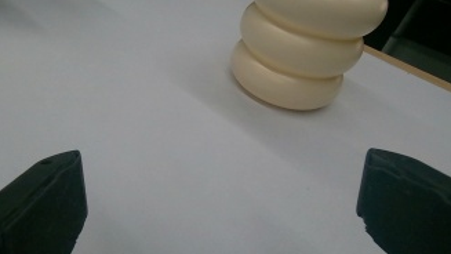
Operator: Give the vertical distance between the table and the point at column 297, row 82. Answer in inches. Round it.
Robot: 1 in
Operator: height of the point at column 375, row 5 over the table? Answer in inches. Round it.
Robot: 4 in
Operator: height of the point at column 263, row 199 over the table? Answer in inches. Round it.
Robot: 0 in
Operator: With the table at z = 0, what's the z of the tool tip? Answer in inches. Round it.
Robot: 2 in
